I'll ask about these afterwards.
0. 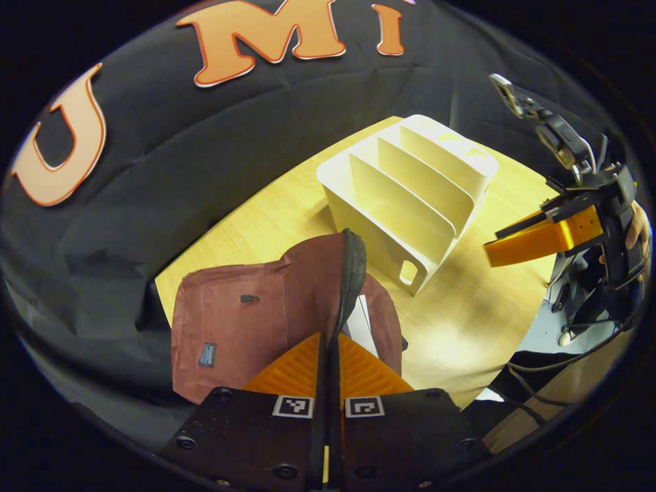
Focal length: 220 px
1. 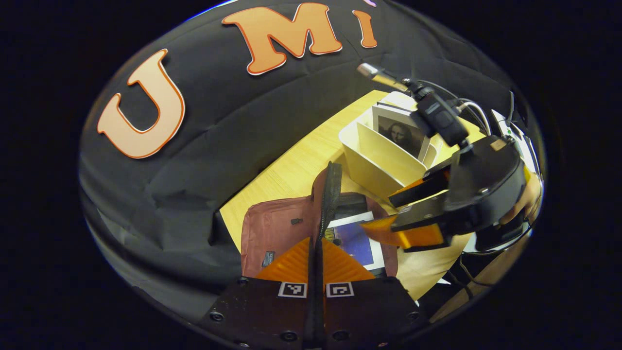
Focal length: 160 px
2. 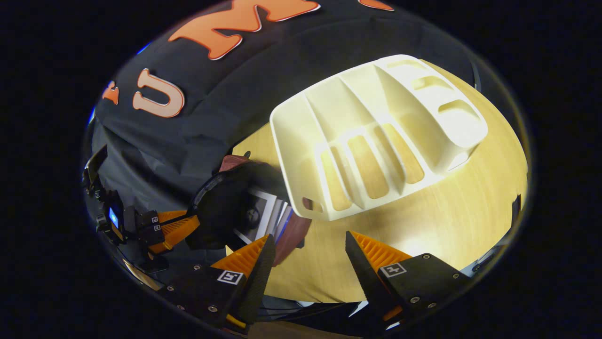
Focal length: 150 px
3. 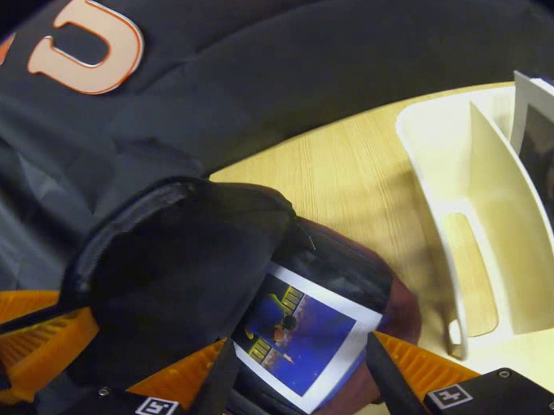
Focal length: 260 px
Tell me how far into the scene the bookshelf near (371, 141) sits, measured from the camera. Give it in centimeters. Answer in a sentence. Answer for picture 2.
The bookshelf near (371, 141) sits about 33.7cm away.
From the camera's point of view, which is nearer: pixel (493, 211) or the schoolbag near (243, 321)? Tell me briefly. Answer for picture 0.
Looks like the schoolbag near (243, 321).
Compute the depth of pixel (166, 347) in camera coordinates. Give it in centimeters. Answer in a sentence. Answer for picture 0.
Its depth is about 41.5cm.
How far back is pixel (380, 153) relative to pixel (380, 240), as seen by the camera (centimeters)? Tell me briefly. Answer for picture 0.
By about 8.9cm.
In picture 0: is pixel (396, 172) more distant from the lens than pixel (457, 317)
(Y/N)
Y
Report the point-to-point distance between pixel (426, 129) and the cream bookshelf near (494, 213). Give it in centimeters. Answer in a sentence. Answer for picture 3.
The distance is about 15.2cm.
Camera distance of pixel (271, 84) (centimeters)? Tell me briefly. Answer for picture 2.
40.3cm.
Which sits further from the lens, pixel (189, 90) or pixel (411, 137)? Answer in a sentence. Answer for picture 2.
Pixel (189, 90) sits farther back.
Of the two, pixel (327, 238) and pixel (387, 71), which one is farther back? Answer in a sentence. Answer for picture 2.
I think pixel (327, 238).
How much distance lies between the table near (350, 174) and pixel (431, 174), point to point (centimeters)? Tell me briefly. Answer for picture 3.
Around 19.0cm.
